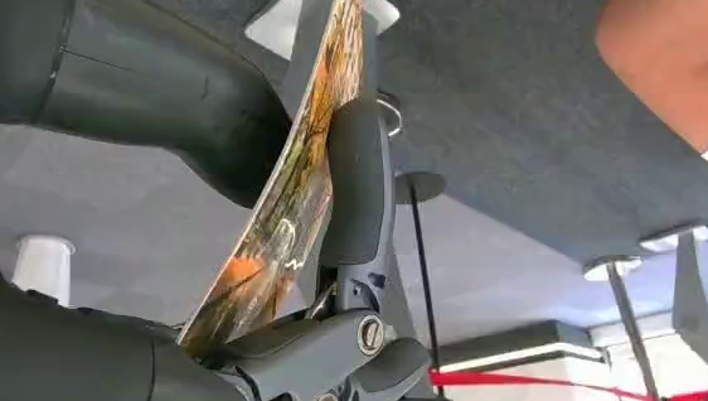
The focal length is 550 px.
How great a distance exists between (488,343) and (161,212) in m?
3.92

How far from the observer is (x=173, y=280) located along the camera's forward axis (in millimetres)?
3239

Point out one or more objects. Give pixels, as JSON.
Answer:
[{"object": "card", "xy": [301, 183]}]

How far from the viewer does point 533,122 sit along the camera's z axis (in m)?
2.07

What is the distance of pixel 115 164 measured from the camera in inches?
79.47

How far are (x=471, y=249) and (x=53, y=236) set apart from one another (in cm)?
225.5

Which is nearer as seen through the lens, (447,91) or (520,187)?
(447,91)

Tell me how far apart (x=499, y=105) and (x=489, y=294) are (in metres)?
2.47

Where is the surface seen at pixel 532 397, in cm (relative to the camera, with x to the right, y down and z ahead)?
(156.8, 174.5, 487.2)

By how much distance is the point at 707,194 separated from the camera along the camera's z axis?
9.268ft

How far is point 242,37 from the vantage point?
4.942 feet

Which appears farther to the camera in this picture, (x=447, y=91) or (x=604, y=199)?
(x=604, y=199)

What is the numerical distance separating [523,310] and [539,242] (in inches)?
66.39

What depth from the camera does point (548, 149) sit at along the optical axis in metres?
2.27

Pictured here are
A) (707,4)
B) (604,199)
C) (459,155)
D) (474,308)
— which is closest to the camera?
(707,4)

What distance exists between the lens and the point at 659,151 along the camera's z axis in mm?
2376

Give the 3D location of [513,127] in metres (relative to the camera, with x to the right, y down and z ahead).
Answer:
(0.591, -0.270, 2.095)

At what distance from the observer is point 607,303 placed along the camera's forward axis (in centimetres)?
475.1
